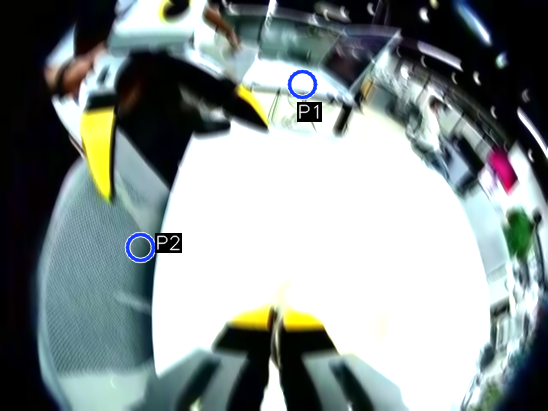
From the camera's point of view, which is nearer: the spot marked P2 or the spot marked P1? The spot marked P2.
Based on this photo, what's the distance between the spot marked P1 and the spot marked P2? 481 mm.
